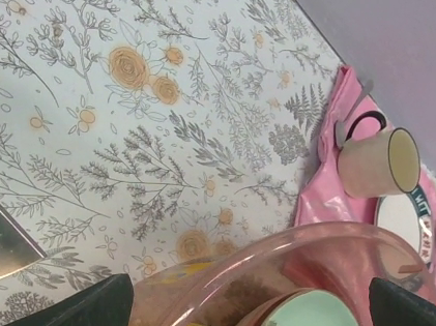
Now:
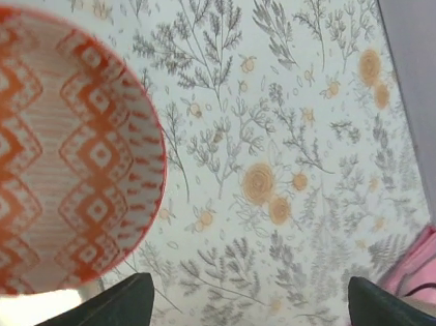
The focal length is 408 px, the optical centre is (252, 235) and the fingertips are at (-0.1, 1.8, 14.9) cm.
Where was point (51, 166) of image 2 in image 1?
out of view
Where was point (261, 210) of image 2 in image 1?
[145, 94]
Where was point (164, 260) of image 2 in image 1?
[61, 169]
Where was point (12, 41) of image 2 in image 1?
out of view
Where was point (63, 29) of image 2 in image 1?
out of view
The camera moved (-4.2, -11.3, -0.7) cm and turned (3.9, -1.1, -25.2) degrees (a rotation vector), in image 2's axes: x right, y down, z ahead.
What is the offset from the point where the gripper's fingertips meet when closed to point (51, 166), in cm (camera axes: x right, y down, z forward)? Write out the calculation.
Same point in image 1: out of view, so can't triangulate
Depth by eye ≈ 20.9 cm
Right of the camera = (x − centre x) × depth / focal length = (51 − 252) × 20.9 / 408 = -10.3 cm
Down from the camera = (y − centre y) × depth / focal length = (166 − 235) × 20.9 / 408 = -3.5 cm
From the fingertips = (right, down, depth) − fingertips = (-10.3, -3.5, 20.9) − (-0.1, 1.8, 14.9) = (-10.2, -5.3, 6.0) cm
Between the fingers? no
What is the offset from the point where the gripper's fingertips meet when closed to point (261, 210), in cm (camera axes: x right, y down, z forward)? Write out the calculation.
Same point in image 1: (145, 94)
Lens distortion: small
Corrected for the turn = (145, 94) rotated by (-3.9, 1.1, 25.2) degrees = (218, 95)
Parallax in y = 95 − 210 = -115 px
Pixels from centre = 95 − 235 = -140 px
Depth = (focal length × move down − pixels from centre × move ahead) / parallax = (408 × (-11.3) − (-140) × (-0.7)) / (-115) = (-4610.4 − 98) / (-115) = -4708.4 / (-115) = 40.9 cm
Right of the camera = (x − centre x) × depth / focal length = (261 − 252) × 40.9 / 408 = 0.9 cm
Down from the camera = (y − centre y) × depth / focal length = (210 − 235) × 40.9 / 408 = -2.5 cm
From the fingertips = (right, down, depth) − fingertips = (0.9, -2.5, 40.9) − (-0.1, 1.8, 14.9) = (1.0, -4.3, 26.0) cm
Between the fingers? no
